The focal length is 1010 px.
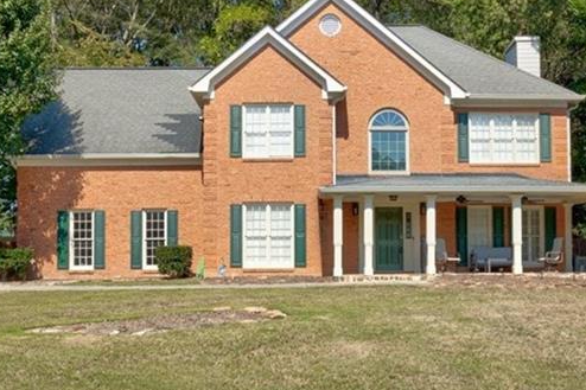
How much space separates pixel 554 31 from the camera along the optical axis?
1579 inches

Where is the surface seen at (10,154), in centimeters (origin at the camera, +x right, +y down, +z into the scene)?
(-799, -115, 2887)

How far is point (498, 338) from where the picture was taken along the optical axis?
13.6 m

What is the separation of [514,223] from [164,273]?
9779 millimetres

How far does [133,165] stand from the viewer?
97.5ft

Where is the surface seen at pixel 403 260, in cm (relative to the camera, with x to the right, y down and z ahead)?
(323, 189, 2948)

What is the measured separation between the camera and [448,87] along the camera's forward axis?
29475 mm

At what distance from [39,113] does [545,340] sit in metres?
22.0

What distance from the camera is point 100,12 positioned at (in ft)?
165

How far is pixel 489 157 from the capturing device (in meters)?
30.1

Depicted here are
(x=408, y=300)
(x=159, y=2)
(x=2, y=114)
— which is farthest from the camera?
(x=159, y=2)

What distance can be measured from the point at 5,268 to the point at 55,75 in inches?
231

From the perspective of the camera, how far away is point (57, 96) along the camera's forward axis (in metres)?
29.8

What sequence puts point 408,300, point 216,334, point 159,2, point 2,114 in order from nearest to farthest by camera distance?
point 216,334
point 408,300
point 2,114
point 159,2

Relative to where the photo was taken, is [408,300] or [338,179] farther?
[338,179]

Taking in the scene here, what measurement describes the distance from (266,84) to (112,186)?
18.2ft

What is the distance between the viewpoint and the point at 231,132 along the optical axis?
28.2 m

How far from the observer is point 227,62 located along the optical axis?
2808 cm

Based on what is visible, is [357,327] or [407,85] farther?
[407,85]

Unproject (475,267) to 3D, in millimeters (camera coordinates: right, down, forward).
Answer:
(5137, 2033, 28510)

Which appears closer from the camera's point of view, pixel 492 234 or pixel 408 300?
pixel 408 300

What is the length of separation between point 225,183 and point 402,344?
15750mm

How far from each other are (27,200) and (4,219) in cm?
2661
